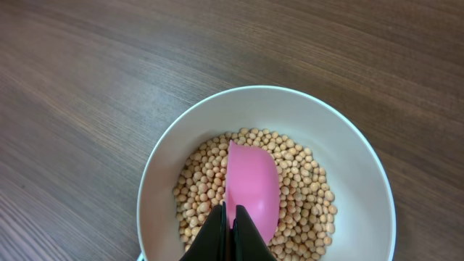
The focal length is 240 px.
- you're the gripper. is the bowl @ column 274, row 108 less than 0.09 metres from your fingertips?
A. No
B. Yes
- A
